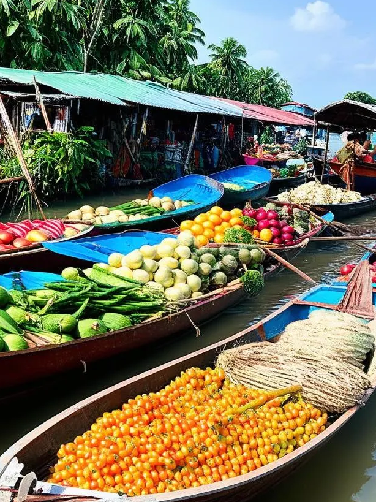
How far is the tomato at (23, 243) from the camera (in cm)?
662.5
